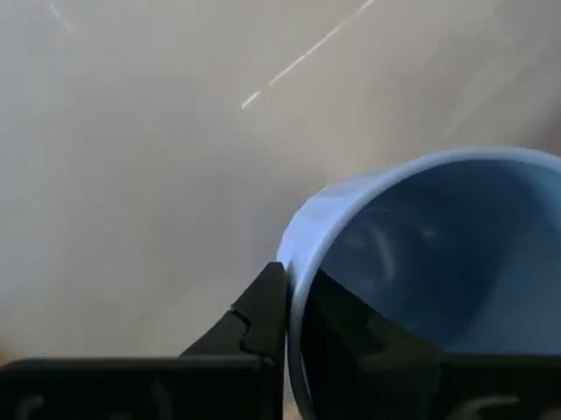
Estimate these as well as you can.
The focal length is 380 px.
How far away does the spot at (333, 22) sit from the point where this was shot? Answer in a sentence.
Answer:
The spot at (333, 22) is at a depth of 24.8 centimetres.
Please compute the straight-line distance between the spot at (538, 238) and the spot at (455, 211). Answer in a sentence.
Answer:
Measured point to point, the spot at (538, 238) and the spot at (455, 211) are 2.5 centimetres apart.
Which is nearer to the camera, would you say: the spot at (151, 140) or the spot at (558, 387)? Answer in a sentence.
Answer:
Checking the spot at (151, 140) against the spot at (558, 387), the one with less depth is the spot at (558, 387).
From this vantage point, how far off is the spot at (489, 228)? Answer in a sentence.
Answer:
In camera coordinates, the spot at (489, 228) has a depth of 12.5 centimetres.
